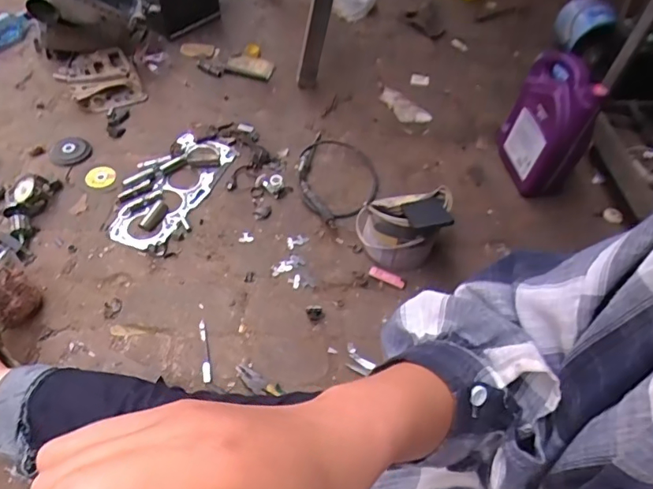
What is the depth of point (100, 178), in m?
1.05
